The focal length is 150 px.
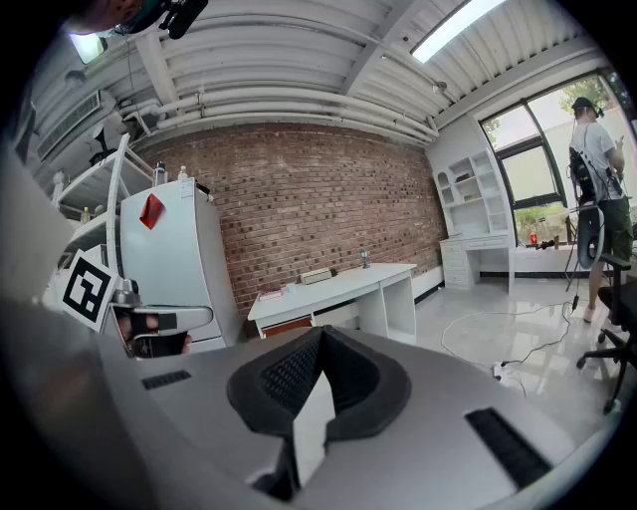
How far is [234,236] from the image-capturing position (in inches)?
47.71

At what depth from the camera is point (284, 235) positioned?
53.58 inches

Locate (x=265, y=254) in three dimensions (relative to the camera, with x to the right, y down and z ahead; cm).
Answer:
(-50.6, 0.5, 129.7)

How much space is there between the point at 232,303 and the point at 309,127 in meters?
2.035

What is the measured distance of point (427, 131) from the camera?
5.748ft

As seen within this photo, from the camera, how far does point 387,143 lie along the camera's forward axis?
1.935 metres

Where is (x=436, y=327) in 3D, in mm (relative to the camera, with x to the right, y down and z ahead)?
(1174, 752, 1239)

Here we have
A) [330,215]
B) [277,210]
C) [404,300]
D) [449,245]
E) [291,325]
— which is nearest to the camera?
[291,325]

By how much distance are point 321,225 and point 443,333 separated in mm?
1602

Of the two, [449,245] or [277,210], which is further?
[449,245]

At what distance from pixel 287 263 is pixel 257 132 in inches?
57.16

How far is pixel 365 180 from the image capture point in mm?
1717

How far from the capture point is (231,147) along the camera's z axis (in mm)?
1211

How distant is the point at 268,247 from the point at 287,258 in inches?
7.79

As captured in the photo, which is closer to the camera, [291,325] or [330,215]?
[291,325]

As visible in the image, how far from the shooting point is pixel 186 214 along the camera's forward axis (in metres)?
0.597

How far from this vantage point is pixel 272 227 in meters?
1.328

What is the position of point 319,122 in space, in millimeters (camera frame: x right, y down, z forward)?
(-25, -1654, 1534)

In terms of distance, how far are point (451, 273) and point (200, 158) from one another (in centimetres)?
353.4

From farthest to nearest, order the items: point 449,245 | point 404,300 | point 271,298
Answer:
point 449,245 > point 404,300 > point 271,298

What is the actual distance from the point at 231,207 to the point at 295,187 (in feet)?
2.082

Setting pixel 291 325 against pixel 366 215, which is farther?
pixel 366 215

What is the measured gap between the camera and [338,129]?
1.649 m
